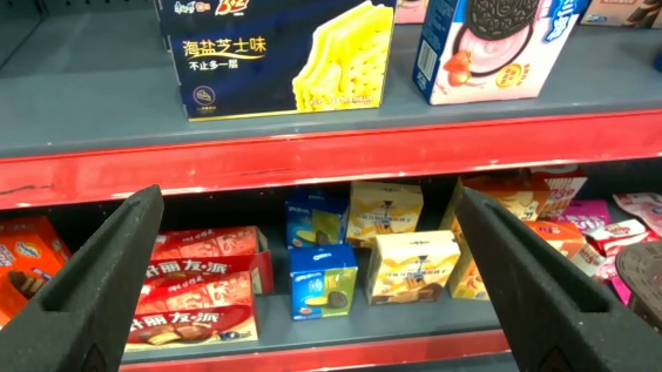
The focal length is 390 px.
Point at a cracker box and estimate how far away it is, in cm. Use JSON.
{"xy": [275, 51], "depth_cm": 25.1}
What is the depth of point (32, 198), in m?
0.27
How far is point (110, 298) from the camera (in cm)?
8.5
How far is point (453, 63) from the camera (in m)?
0.27
